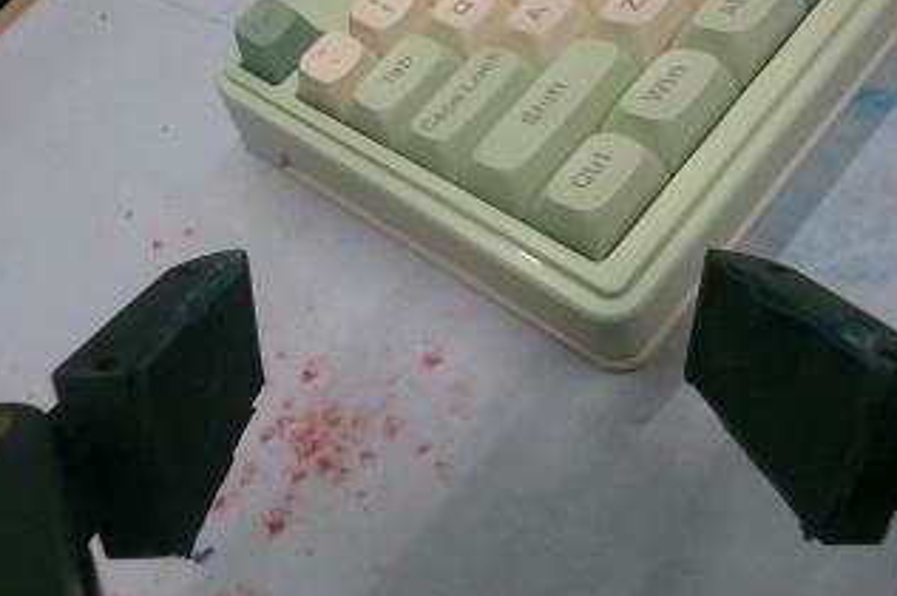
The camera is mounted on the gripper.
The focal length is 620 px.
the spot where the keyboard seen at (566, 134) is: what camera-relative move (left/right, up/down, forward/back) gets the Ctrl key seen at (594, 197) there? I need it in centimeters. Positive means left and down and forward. +0.3, -1.5, +1.0
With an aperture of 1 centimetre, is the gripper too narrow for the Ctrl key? Yes
